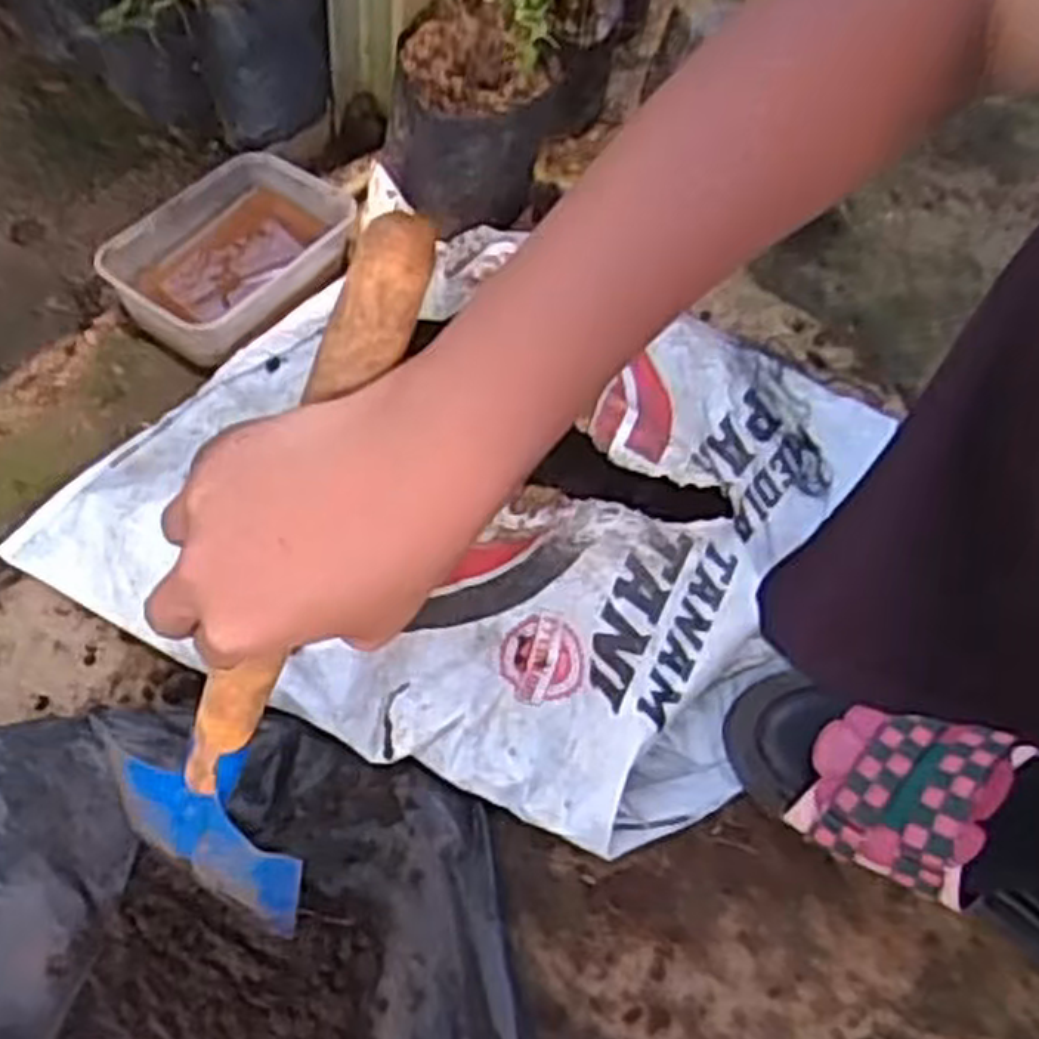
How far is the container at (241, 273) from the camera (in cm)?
83.0
